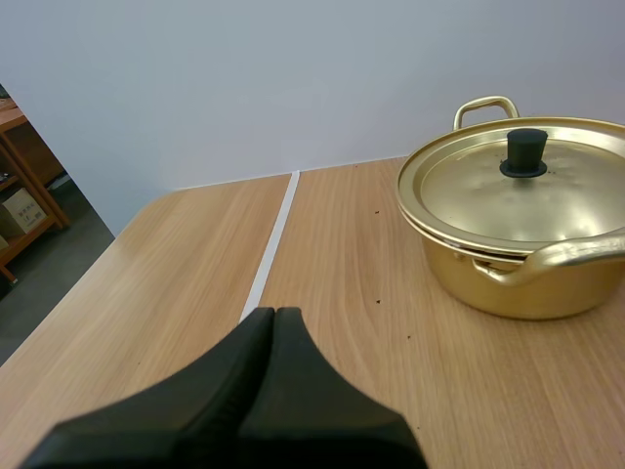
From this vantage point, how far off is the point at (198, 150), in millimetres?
501 millimetres
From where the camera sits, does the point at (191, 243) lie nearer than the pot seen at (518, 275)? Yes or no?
No
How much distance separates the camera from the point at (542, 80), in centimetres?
40.3 centimetres
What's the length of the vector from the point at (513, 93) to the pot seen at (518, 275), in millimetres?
301 millimetres
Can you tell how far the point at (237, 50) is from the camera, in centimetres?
41.7 centimetres
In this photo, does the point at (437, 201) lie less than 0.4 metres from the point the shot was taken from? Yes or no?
Yes
